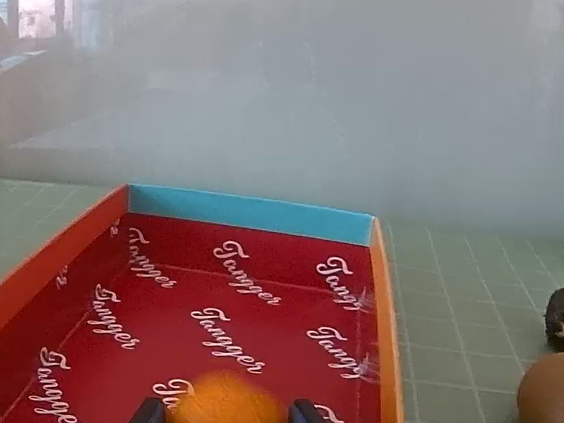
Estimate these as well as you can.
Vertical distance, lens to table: 17.5cm
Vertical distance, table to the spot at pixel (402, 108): 10.4cm
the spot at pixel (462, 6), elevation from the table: 21.9cm
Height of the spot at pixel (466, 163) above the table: 6.0cm
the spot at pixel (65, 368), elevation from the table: 0.0cm
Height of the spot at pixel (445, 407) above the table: 0.0cm
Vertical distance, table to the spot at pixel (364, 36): 17.1cm
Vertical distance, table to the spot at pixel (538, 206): 3.2cm
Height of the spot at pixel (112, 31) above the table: 16.0cm
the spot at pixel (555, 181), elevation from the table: 6.3cm
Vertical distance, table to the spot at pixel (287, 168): 2.5cm
